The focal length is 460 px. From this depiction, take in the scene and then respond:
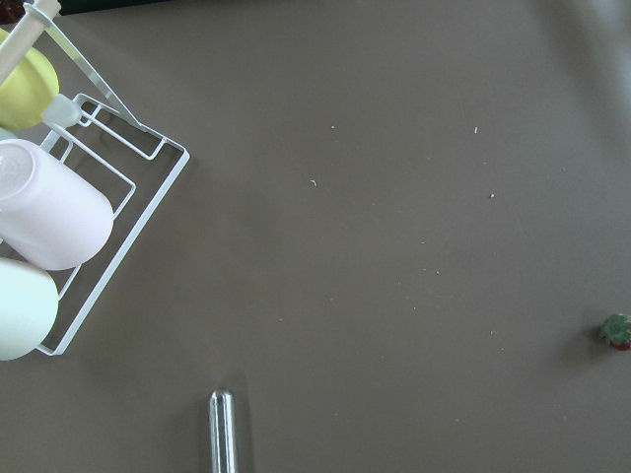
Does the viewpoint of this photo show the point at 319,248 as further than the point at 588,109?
No

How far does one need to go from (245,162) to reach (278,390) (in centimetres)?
22.4

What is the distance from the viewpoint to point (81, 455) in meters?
0.40

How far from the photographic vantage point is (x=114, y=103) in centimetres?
42.8

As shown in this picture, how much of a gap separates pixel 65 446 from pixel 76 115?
291mm

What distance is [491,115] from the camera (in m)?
0.47

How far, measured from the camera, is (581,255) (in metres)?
0.44

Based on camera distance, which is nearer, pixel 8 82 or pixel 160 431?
pixel 8 82

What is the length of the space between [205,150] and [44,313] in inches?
8.36

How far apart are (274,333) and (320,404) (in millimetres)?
76

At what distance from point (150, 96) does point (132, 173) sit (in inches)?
3.43

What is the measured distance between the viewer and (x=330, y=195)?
0.46m

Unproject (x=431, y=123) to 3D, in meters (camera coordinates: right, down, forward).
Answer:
(0.119, -0.119, 0.473)

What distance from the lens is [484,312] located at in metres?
0.43

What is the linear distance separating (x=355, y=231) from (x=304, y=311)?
0.09 metres

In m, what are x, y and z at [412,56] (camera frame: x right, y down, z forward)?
(0.103, -0.195, 0.489)

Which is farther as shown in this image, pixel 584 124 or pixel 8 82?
pixel 584 124

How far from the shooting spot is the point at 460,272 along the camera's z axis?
0.44 metres

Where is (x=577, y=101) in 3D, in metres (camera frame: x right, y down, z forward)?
(0.273, -0.144, 0.478)

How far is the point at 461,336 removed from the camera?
0.43m

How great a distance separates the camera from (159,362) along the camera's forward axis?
0.42m

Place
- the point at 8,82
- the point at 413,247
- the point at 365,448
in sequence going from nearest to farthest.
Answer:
the point at 8,82
the point at 365,448
the point at 413,247

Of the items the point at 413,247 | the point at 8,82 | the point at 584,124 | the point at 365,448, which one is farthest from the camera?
the point at 584,124
